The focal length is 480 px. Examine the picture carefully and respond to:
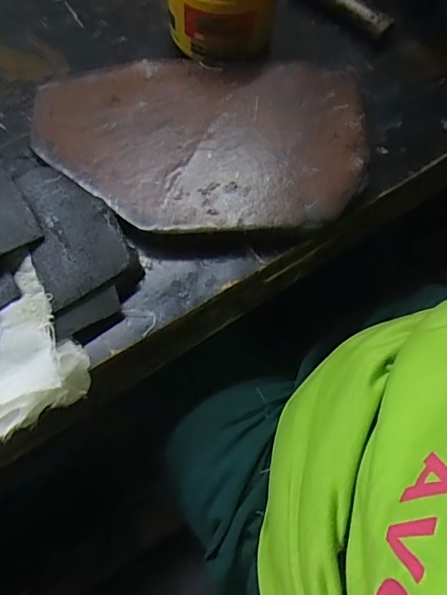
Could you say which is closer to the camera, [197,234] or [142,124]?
[197,234]

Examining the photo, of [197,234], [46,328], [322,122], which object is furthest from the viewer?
[322,122]

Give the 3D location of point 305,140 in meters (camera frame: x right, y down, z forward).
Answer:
(0.066, -0.126, 0.381)

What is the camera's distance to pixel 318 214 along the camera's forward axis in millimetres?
356

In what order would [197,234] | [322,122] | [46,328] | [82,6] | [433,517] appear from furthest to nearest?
[82,6] → [322,122] → [197,234] → [46,328] → [433,517]

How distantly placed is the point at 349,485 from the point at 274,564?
3.73 inches

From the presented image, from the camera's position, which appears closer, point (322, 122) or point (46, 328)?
point (46, 328)

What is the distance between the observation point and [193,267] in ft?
1.192

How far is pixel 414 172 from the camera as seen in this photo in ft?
1.278

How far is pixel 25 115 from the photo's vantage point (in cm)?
41.5

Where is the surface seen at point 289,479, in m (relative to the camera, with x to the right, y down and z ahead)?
(0.046, 0.127, 0.331)

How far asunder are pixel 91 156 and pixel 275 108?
0.158 metres

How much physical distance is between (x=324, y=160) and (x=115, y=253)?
0.583 ft

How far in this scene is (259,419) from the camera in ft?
1.269

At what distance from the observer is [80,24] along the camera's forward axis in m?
0.468

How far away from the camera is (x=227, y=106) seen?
39.7 centimetres

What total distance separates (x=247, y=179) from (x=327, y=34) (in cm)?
20.0

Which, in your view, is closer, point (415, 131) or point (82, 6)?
point (415, 131)

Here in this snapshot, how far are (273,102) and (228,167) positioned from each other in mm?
82

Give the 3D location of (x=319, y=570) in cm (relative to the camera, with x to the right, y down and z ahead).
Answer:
(5.8, 16.5, 28.7)

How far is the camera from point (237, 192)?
1.195ft

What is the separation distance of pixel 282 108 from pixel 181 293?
0.604ft

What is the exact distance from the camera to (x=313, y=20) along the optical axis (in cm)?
47.3
